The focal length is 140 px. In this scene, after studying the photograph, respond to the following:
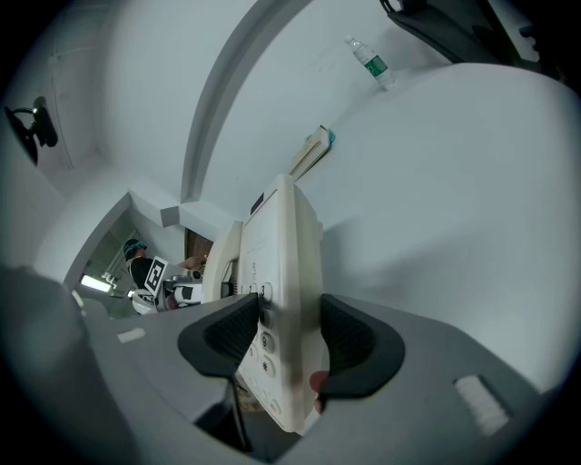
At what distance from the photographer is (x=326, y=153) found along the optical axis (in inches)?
18.61

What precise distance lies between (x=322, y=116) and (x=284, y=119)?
236 mm

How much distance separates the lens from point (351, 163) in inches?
11.90

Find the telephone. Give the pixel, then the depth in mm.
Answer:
(284, 282), 85 mm

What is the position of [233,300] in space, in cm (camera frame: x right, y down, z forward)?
(-3.8, 4.6, 8.1)

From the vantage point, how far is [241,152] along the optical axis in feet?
3.04

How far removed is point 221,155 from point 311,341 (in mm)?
1256

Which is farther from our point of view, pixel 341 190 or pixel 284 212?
pixel 341 190

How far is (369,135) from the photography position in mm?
286

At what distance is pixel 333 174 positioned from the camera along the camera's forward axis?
0.35m

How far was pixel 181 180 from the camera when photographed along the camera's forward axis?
103.2 centimetres

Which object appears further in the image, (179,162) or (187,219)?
(187,219)

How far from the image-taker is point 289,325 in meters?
0.08

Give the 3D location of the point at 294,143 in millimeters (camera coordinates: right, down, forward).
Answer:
(25, -579, 827)

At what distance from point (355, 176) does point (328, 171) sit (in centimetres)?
14.1

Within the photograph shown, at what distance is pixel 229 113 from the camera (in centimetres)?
72.7

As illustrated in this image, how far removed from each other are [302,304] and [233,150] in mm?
1155

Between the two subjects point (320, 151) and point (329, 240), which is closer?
point (329, 240)
